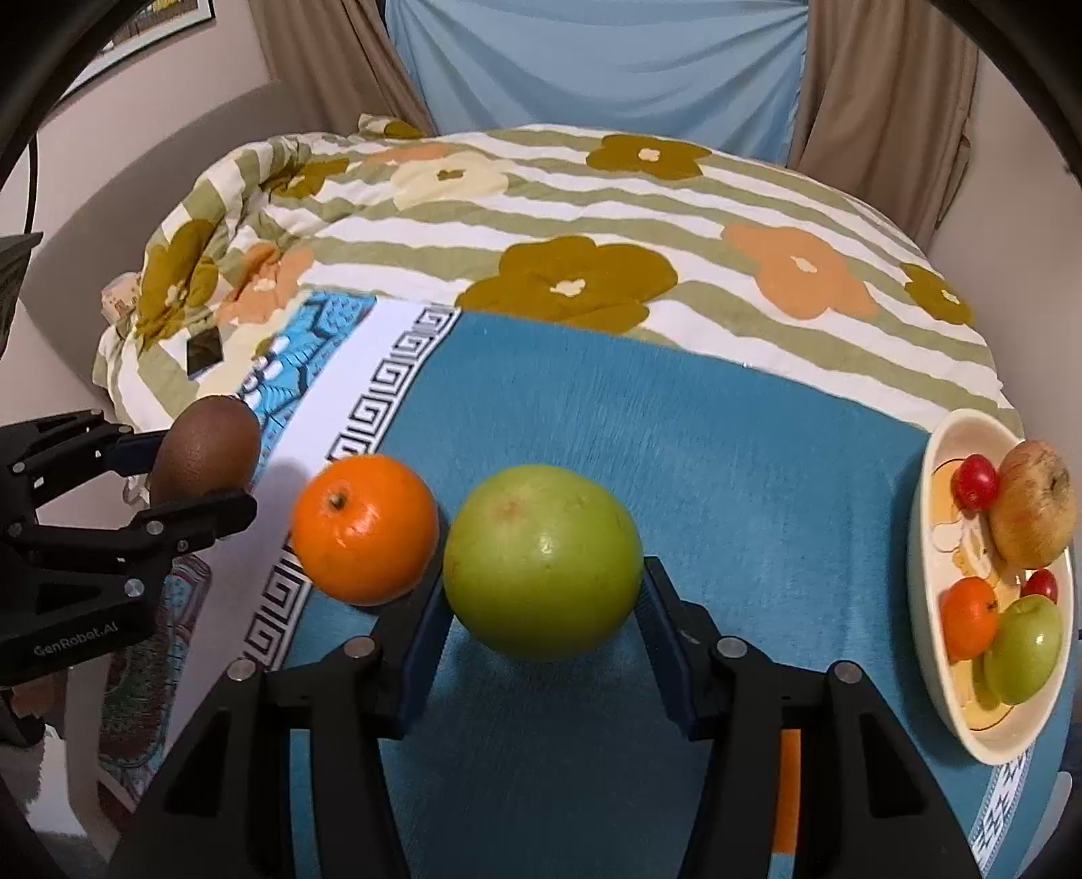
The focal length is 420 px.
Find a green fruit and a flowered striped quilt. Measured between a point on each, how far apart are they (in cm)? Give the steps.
Green fruit: pixel (542, 556), depth ≈ 8.6 cm
Flowered striped quilt: pixel (651, 239), depth ≈ 55.4 cm
Offset across the image ≈ 39.4 cm
Depth offset = 55.4 - 8.6 = 46.8 cm
Total distance = √(offset across the image² + depth offset²) = √(39.4² + 46.8²) = 61.2 cm
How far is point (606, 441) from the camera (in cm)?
18.3
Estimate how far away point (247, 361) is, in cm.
49.8
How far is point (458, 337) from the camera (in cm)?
22.2
